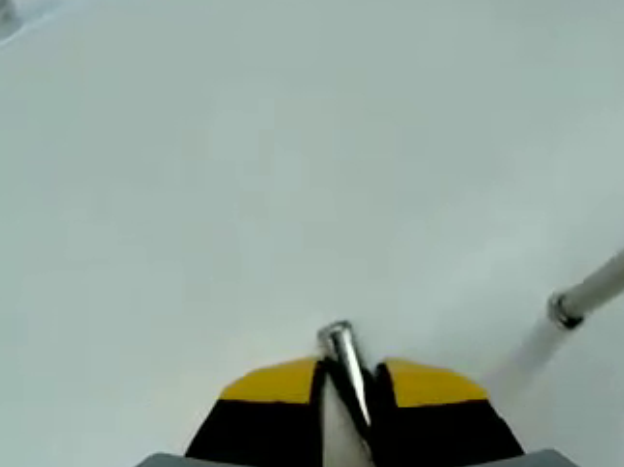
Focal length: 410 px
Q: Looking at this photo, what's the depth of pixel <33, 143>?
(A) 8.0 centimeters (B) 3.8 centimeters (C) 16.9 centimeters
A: C
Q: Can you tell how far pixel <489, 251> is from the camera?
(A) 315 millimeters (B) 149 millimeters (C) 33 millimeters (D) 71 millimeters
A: B
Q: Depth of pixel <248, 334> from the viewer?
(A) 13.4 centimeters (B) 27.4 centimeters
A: A
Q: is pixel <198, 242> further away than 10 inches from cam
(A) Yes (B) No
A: B
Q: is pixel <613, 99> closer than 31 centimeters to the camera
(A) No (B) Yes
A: B
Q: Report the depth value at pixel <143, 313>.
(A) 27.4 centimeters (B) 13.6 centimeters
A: B
